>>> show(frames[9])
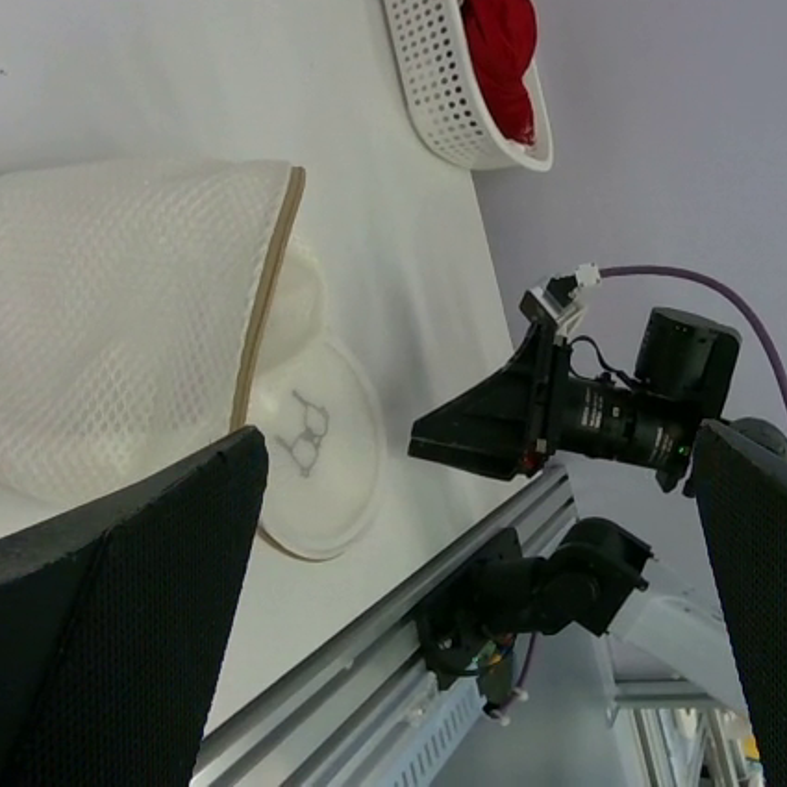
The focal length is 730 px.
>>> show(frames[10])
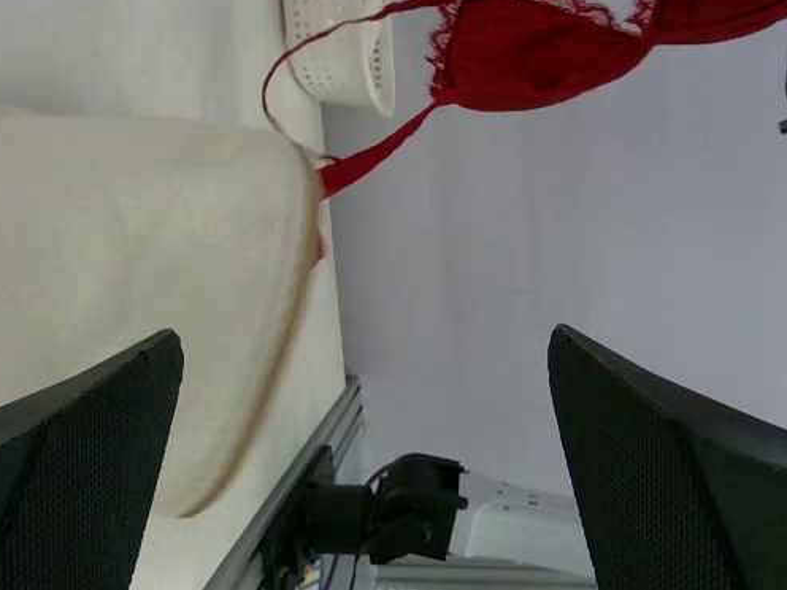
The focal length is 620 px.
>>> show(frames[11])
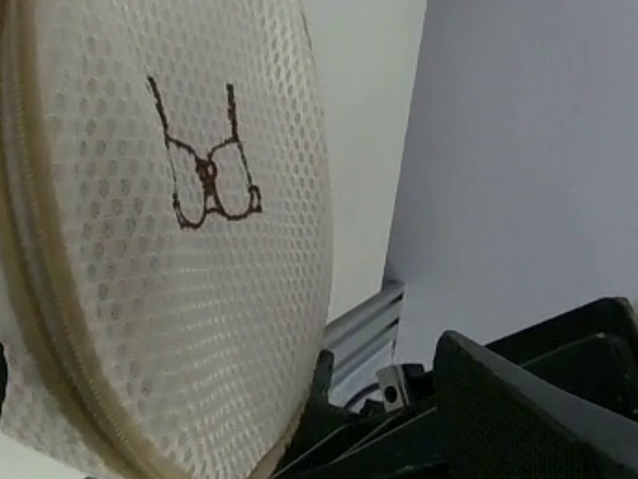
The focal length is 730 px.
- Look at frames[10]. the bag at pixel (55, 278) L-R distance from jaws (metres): left by 0.100
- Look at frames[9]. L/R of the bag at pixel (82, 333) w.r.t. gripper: left
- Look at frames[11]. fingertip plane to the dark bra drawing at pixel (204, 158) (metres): 0.061
